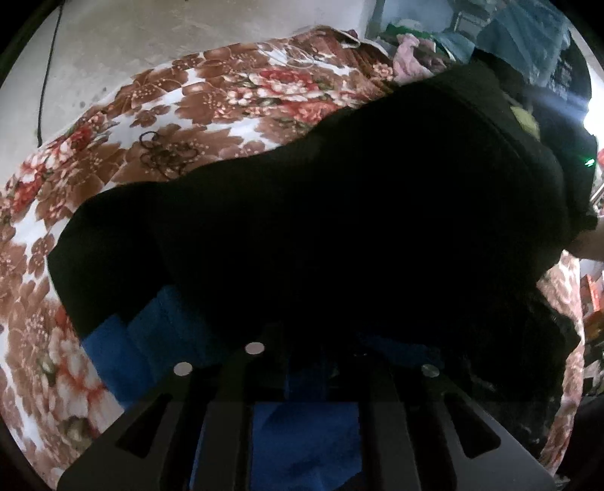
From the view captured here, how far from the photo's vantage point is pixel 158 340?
0.12 meters

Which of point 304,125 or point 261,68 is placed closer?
point 304,125

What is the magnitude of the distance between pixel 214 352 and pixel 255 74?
0.59 meters

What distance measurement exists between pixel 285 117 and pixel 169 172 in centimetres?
23.9

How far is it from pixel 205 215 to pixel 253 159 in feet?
0.26

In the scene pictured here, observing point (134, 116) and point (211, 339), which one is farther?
point (134, 116)

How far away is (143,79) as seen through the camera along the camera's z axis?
0.33 metres

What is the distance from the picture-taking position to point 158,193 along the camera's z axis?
0.16 m

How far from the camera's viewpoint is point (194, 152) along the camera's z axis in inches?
12.26

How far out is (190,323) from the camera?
130 millimetres

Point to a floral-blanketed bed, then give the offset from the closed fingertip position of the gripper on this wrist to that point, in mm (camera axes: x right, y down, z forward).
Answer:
(196, 113), offset (-212, -299, 230)

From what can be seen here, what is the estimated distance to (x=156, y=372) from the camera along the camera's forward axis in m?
0.12

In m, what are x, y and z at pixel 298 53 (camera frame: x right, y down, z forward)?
(-0.024, -0.627, 0.552)

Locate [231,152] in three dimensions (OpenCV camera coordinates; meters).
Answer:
(-0.112, -0.146, 0.318)

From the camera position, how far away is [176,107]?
35.1 cm

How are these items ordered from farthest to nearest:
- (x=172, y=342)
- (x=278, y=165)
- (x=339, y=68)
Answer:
1. (x=339, y=68)
2. (x=278, y=165)
3. (x=172, y=342)

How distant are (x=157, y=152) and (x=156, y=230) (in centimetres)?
25.4

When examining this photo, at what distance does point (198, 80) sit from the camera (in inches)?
15.28
